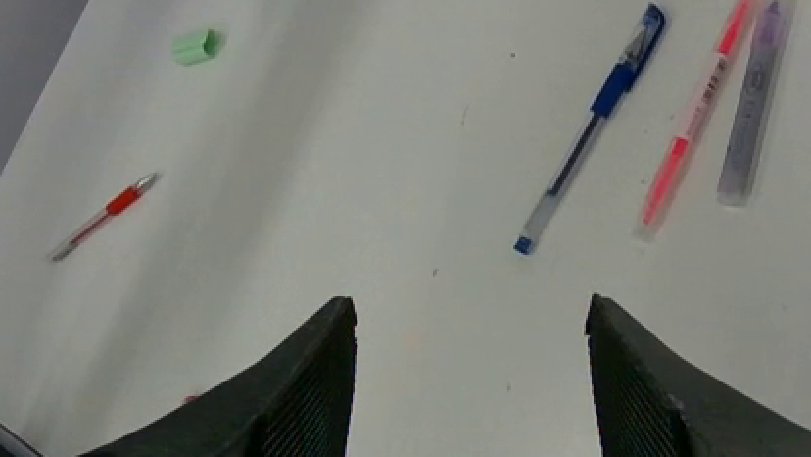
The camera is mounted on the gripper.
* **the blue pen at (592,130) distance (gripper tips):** 0.272 m
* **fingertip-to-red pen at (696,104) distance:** 0.263 m
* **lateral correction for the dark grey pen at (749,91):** right
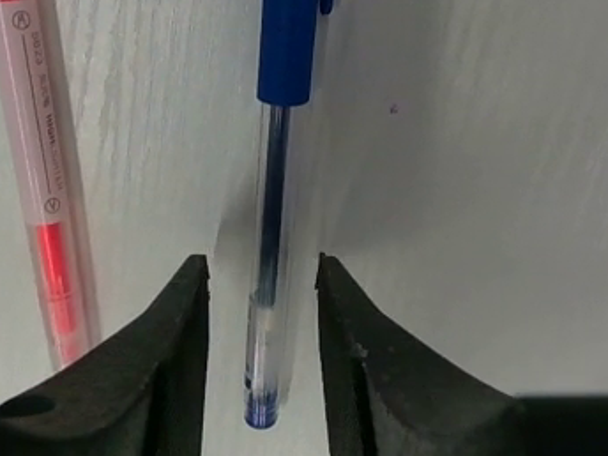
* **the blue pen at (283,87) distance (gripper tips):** 0.041 m
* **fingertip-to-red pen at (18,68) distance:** 0.066 m
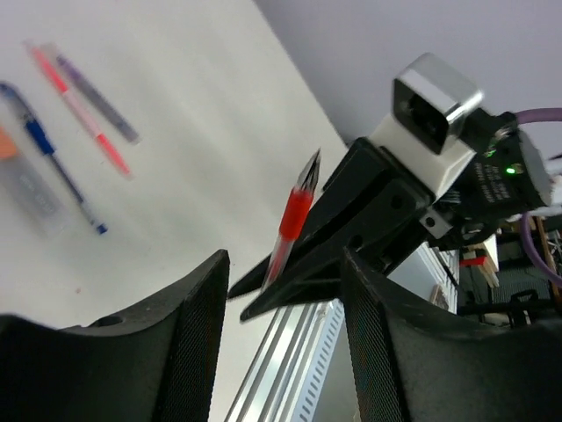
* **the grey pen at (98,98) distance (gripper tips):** 0.307 m
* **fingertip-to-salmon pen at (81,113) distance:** 0.299 m
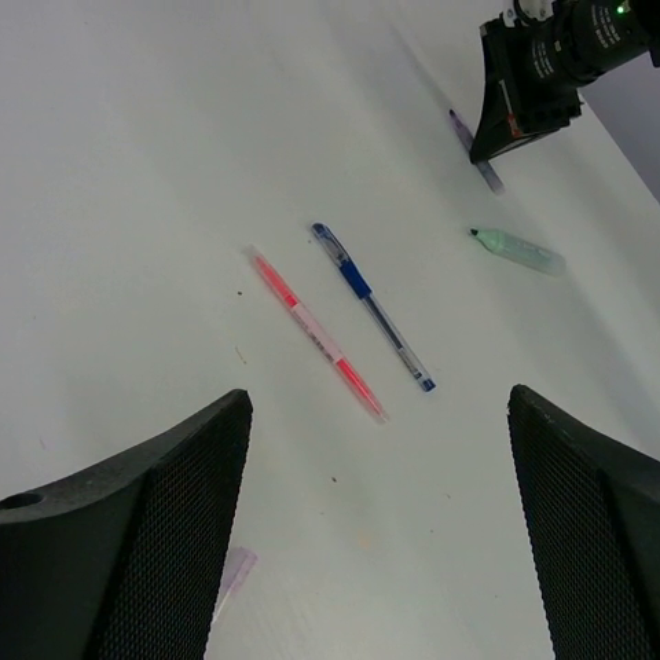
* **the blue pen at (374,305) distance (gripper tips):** 0.257 m
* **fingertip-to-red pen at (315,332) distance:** 0.224 m
